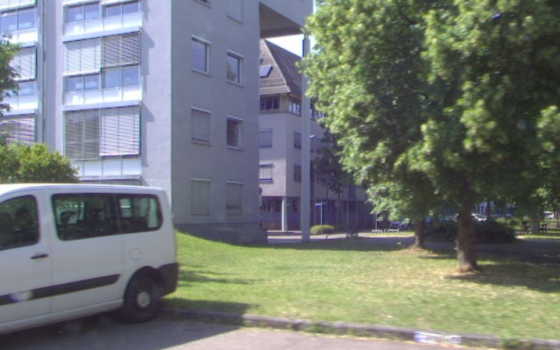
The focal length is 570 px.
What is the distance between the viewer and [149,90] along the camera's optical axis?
2517cm

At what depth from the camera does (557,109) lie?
9.58m

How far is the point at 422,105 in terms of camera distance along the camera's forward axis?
1201 cm

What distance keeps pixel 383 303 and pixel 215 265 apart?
7120mm

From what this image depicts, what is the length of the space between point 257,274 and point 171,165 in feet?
39.5

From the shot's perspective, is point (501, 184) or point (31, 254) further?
point (501, 184)

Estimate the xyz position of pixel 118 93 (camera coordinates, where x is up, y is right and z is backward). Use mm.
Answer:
(3433, -7108, -25957)

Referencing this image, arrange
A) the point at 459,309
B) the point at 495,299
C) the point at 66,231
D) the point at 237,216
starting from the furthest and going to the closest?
1. the point at 237,216
2. the point at 495,299
3. the point at 459,309
4. the point at 66,231

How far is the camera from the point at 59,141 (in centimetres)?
2715

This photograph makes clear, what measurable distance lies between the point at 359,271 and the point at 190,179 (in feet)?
42.5

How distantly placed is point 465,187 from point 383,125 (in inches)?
113

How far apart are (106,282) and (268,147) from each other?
45.9 metres

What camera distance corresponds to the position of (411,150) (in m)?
11.7

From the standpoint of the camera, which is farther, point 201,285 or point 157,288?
point 201,285

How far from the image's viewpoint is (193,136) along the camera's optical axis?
2591cm

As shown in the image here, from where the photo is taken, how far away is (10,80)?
1342cm

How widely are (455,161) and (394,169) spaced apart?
1.82 m

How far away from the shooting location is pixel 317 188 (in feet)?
190

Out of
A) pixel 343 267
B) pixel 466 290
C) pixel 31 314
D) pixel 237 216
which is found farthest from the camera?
pixel 237 216

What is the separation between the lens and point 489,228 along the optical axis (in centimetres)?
2724

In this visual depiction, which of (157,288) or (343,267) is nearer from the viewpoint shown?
(157,288)

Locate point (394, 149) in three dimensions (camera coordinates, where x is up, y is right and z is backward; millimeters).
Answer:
(531, 2473, -12256)

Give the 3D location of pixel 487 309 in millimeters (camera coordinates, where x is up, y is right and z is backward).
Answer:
(-1964, 3143, -8414)
